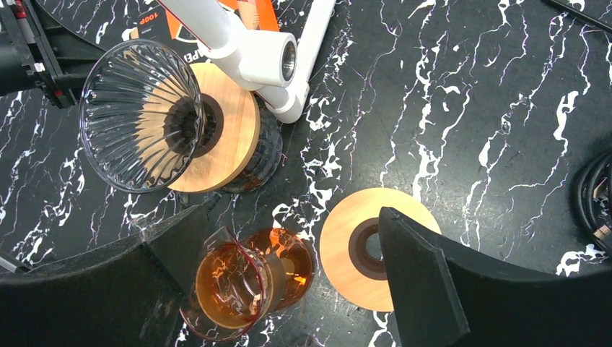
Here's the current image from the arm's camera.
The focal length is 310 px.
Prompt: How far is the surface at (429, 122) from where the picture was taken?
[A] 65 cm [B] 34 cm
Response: B

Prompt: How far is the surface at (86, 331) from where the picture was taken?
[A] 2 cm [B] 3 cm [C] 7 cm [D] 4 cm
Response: C

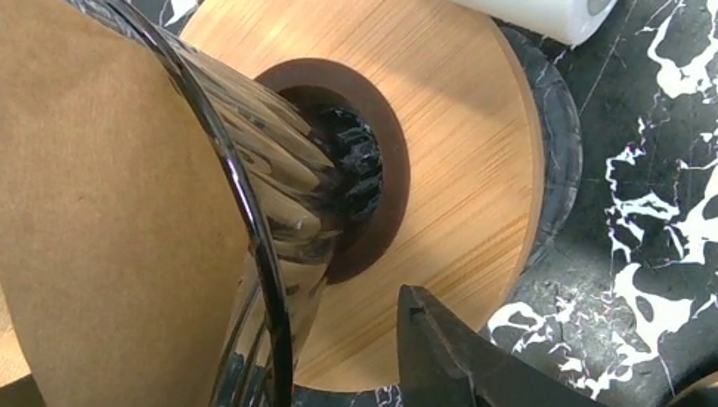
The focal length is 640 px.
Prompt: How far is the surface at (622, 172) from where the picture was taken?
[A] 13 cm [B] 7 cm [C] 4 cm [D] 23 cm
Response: D

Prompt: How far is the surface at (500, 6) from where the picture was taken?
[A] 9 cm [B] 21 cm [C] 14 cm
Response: A

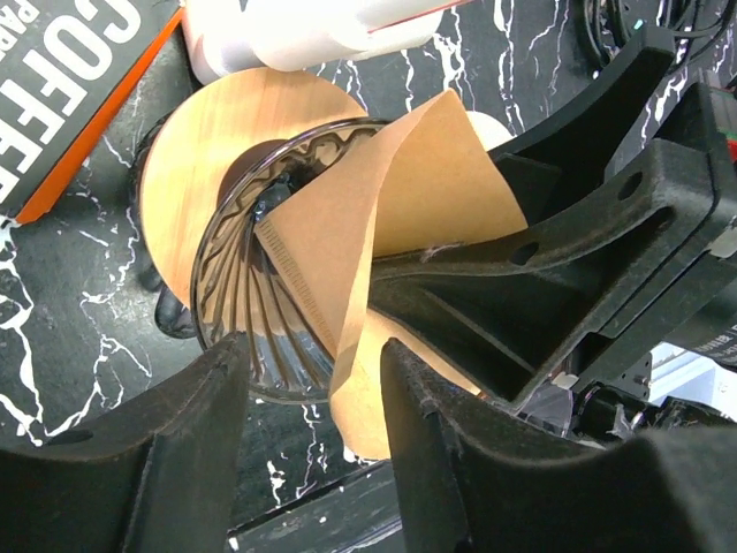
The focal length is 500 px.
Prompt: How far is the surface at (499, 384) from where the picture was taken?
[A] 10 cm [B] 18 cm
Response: B

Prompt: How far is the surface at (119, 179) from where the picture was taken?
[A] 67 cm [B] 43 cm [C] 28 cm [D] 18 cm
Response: C

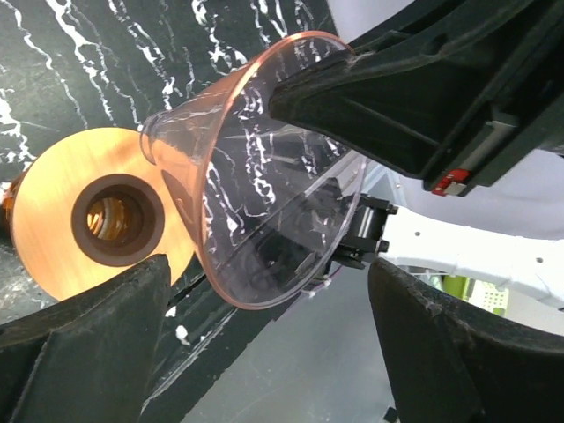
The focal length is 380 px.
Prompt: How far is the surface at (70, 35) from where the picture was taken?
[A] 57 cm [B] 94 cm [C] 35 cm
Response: C

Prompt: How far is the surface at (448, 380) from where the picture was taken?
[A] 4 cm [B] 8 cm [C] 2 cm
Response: B

